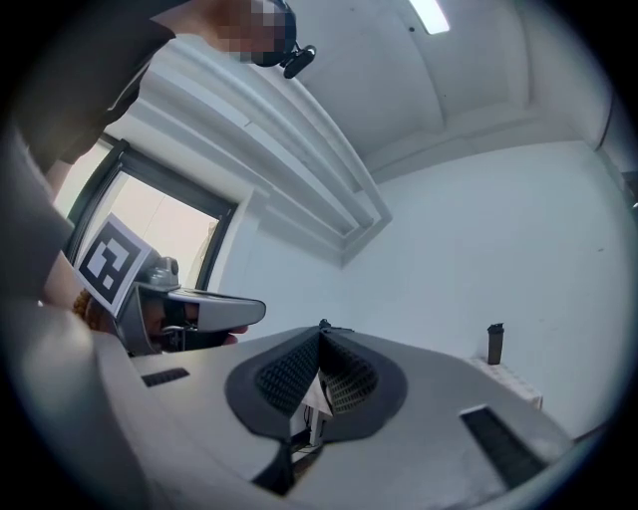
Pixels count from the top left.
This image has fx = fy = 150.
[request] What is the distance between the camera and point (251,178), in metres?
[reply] ~0.837 metres.
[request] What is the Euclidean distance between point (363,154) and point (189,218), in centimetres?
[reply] ~231.9 centimetres.
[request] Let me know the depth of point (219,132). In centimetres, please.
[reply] ~70.8 centimetres.
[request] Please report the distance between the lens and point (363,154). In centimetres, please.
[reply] ~200.8 centimetres.
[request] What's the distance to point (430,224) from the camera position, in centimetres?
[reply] ~107.0 centimetres.
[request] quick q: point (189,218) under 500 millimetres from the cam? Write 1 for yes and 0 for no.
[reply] 0
